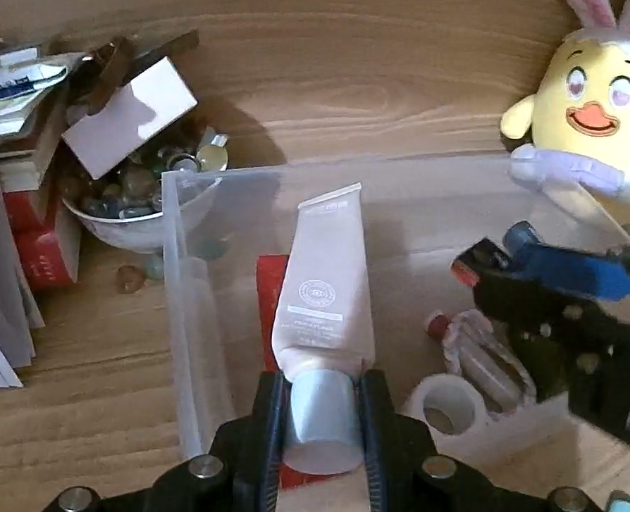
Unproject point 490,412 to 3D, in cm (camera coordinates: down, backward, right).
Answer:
(7.8, -19.6, 8.8)

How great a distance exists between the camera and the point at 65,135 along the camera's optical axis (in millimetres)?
201

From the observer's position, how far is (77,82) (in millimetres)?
213

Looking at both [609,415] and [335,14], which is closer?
[609,415]

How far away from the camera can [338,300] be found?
0.143m

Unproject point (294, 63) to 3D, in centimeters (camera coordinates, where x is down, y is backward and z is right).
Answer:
(-14.3, -30.0, -1.6)

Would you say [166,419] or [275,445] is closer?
[275,445]

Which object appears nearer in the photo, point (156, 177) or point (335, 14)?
point (156, 177)

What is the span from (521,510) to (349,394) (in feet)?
0.191

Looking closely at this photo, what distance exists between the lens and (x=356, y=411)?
4.24 inches

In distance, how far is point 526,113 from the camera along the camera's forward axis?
1.224 ft

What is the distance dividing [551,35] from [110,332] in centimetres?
45.1

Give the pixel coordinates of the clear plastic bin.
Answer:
(191, 314)

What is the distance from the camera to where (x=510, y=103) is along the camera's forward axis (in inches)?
15.29

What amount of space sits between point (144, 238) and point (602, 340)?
0.225 metres

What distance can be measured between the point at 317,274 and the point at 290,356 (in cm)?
3.9

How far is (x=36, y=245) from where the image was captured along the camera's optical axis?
203 millimetres

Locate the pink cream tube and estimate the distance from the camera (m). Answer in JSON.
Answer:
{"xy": [325, 286], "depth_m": 0.148}

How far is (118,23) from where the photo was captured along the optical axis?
23.4 centimetres
